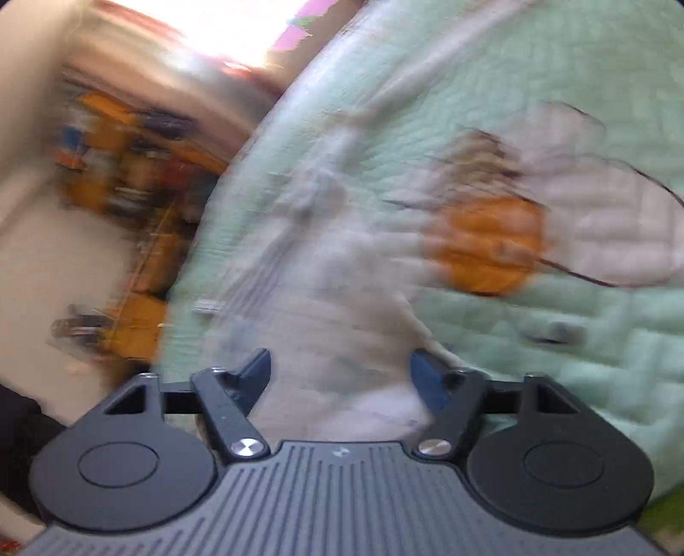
Relative to the camera, the point at (594, 281) sits at a depth of 8 cm.
Of the point at (340, 100) and the point at (312, 252), the one in front from the camera's view is the point at (312, 252).
Of the point at (247, 137) and the point at (287, 436), the shallower in depth is the point at (287, 436).
The direct distance between the point at (247, 137) and the point at (287, 436) works out to 244 cm.
From where the picture was taken, the point at (260, 78) is about 198 cm away.
From where the picture was taken, the point at (242, 193) is about 85 cm away.
